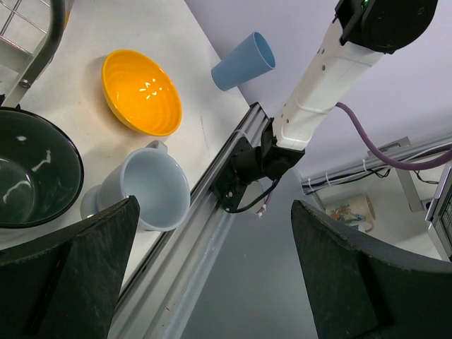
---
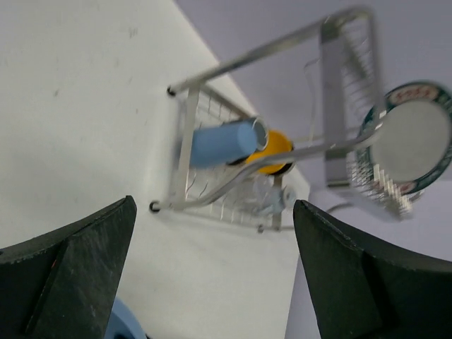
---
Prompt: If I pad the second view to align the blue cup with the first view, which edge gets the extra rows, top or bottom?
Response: bottom

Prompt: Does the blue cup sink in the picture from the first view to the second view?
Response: yes

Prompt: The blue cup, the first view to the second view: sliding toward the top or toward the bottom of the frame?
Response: toward the bottom

